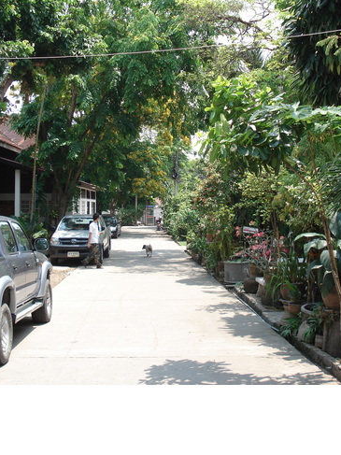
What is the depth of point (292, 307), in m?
8.20
